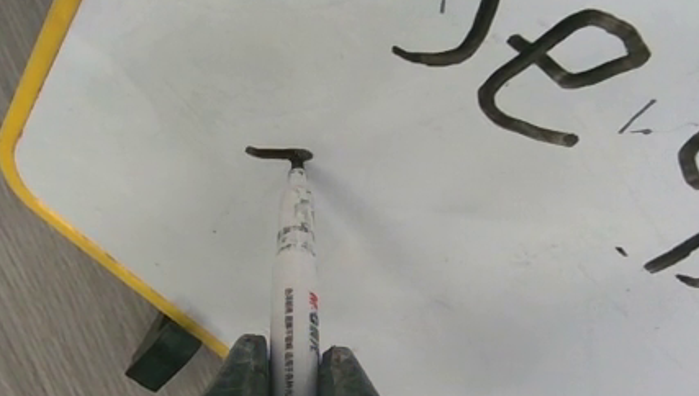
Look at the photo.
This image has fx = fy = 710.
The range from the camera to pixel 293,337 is 135 mm.
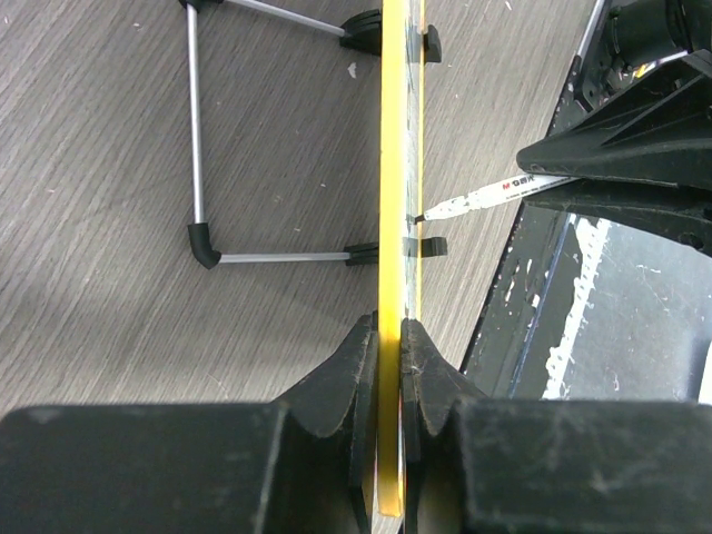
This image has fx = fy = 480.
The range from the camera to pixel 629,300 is 516 mm.
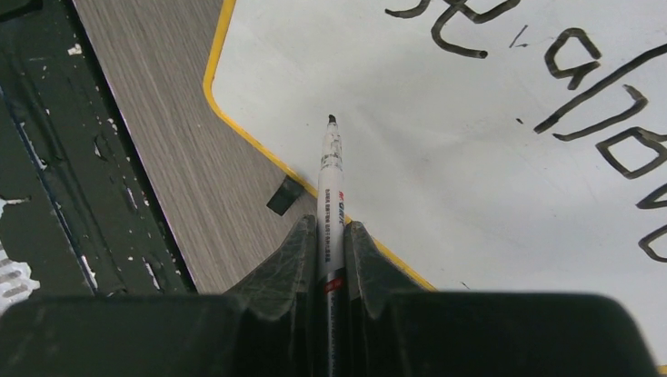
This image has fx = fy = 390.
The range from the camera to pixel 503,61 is 144 mm.
